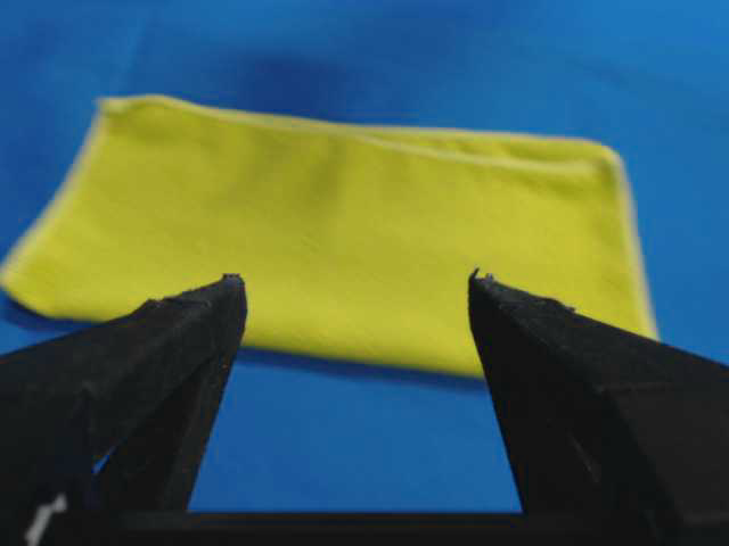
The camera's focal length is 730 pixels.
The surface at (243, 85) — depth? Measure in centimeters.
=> Maybe 41.7 centimeters.
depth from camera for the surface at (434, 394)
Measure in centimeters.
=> About 30.8 centimeters.
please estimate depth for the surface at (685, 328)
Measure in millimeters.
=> That's 322 millimeters.
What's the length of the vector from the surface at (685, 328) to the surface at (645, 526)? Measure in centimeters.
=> roughly 26.4 centimeters
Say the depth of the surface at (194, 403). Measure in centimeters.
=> The surface at (194, 403) sits about 13.7 centimeters away.
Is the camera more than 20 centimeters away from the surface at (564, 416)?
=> No.
